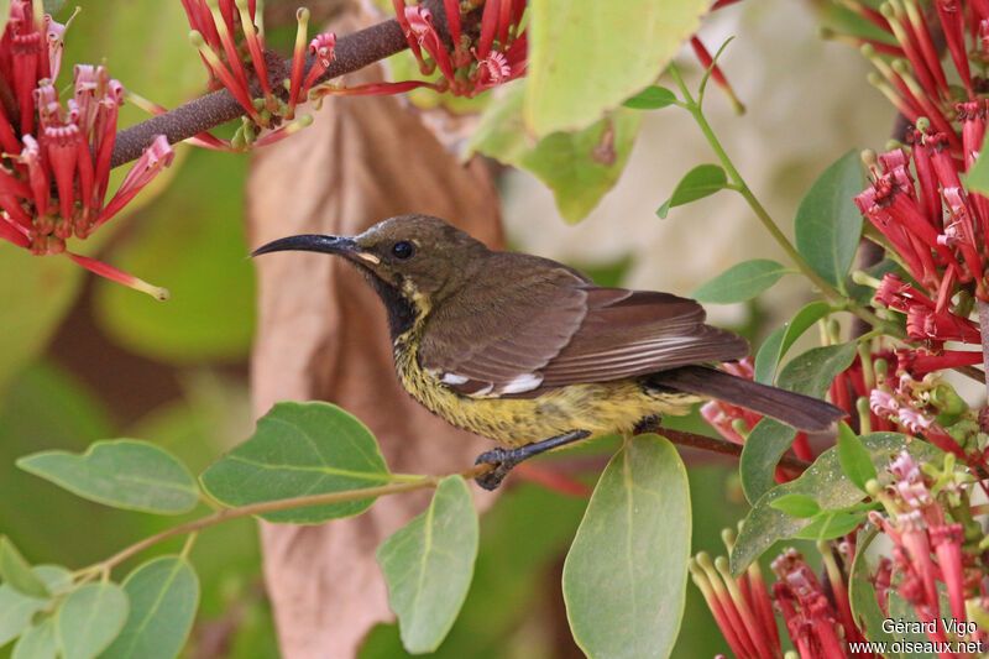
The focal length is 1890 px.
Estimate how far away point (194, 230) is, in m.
0.499
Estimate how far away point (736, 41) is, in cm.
45.5
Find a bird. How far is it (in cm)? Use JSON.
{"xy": [543, 343], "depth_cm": 34.1}
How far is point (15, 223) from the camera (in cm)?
28.0
